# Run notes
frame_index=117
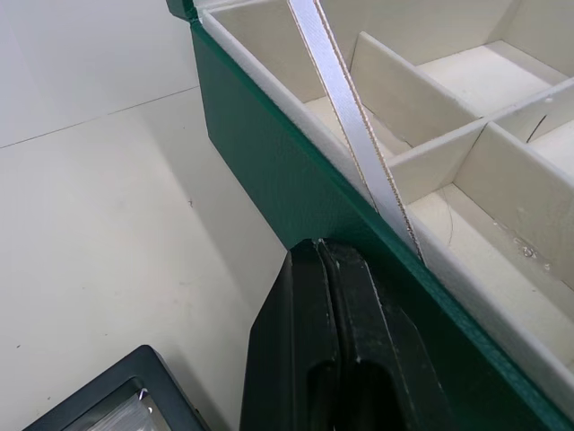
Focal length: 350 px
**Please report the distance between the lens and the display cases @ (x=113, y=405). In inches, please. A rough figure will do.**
4

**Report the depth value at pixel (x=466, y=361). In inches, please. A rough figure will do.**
3

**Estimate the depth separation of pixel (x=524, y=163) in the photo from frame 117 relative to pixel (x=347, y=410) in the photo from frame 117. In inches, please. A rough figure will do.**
3

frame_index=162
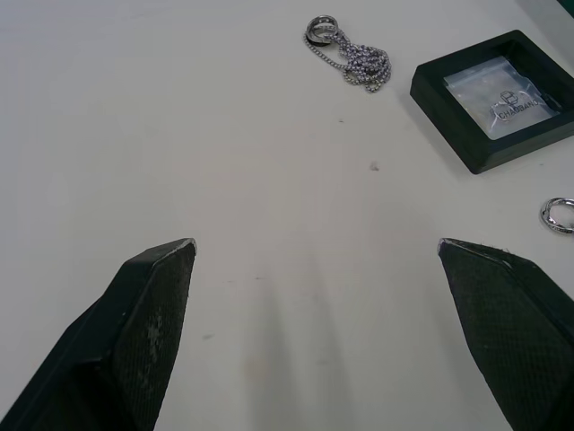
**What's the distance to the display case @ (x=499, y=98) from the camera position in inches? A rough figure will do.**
8

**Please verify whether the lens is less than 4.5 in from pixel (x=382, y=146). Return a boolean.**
false

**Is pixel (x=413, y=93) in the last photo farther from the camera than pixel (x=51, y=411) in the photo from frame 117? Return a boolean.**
true

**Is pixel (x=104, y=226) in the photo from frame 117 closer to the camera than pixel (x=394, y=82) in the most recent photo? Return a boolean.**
true

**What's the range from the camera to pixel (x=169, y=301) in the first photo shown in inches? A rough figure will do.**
5

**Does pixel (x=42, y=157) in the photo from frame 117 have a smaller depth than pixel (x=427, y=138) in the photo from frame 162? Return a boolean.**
true

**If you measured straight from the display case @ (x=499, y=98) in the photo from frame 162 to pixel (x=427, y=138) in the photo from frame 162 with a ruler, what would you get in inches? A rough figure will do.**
2

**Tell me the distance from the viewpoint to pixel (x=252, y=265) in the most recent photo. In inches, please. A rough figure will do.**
7

